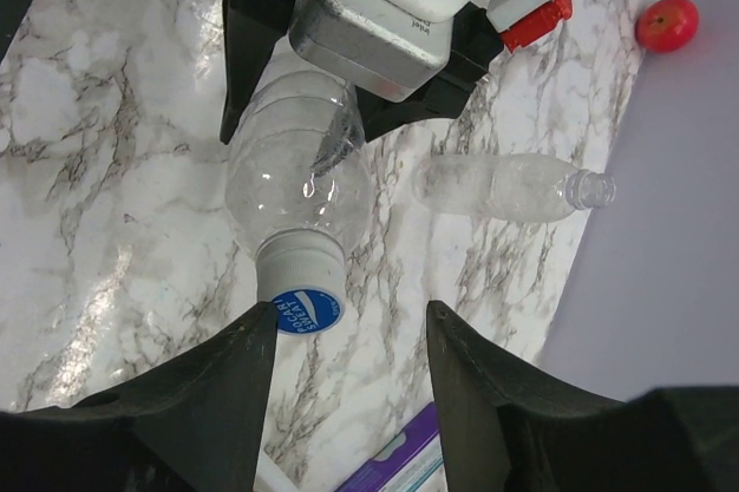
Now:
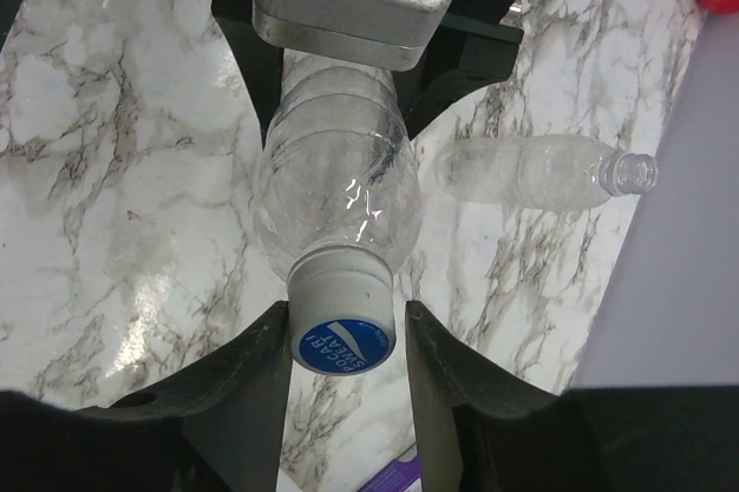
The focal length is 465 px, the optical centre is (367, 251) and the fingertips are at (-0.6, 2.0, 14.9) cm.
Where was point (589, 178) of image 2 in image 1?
[556, 193]
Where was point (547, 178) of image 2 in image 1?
[517, 192]
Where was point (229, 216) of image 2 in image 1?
[222, 221]
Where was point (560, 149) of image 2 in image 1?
[529, 166]
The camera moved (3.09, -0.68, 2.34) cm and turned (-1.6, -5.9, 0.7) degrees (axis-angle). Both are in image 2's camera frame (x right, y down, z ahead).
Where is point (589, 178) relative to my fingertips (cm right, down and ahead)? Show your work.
Match in image 1: (556, 193)
Lens distortion: small
Without the rotation = (556, 193) rotated by (1.6, 5.9, -0.7) degrees = (615, 174)
Disparity in x = 615 - 589 = 26 px
Pixels from centre = 615 - 367 = 248 px
Depth = (focal length * move right - pixels from centre * move ahead) / disparity = (465 * 3.09 - 248 * 2.34) / 26 = (1436.85 - 580.32) / 26 = 856.53 / 26 = 32.9 cm
Right of the camera = (x - centre x) * depth / focal length = (589 - 367) * 32.9 / 465 = 15.7 cm
Down from the camera = (y - centre y) * depth / focal length = (178 - 251) * 32.9 / 465 = -5.2 cm
Offset = (right, down, depth) - fingertips = (15.7, -5.2, 32.9) - (-0.6, 2.0, 14.9) = (16.3, -7.2, 18.0) cm
Between the fingers? no
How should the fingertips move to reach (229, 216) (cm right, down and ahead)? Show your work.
Match in image 1: (222, 221)
Lens distortion: small
Without the rotation = (222, 221) rotated by (1.6, 5.9, -0.7) degrees = (272, 210)
Disparity in x = 272 - 229 = 43 px
Pixels from centre = 272 - 367 = -95 px
Depth = (focal length * move right - pixels from centre * move ahead) / disparity = (465 * 3.09 - (-95) * 2.34) / 43 = (1436.85 - (-222.3)) / 43 = 1659.15 / 43 = 38.6 cm
Right of the camera = (x - centre x) * depth / focal length = (229 - 367) * 38.6 / 465 = -11.5 cm
Down from the camera = (y - centre y) * depth / focal length = (216 - 251) * 38.6 / 465 = -2.9 cm
Offset = (right, down, depth) - fingertips = (-11.5, -2.9, 38.6) - (-0.6, 2.0, 14.9) = (-10.9, -4.9, 23.7) cm
Between the fingers? no
